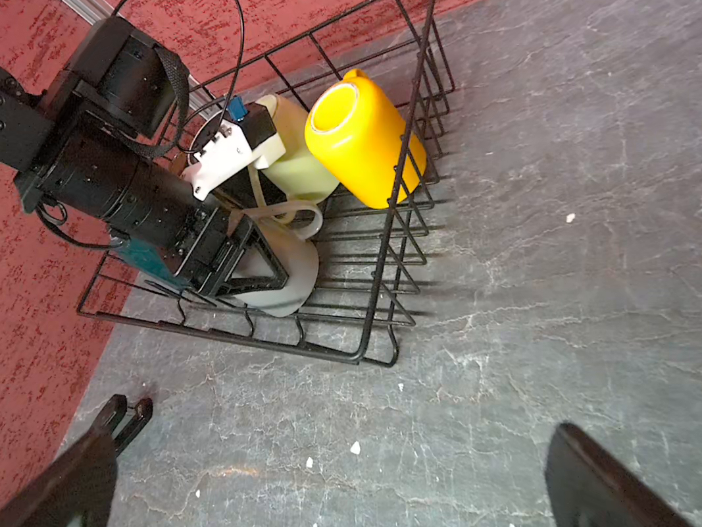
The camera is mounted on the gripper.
the glossy yellow mug left-right offset from the jaws:
right 0.023 m
axial distance tip to the glossy yellow mug:
0.291 m
the dish rack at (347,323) left or right of hand:
right
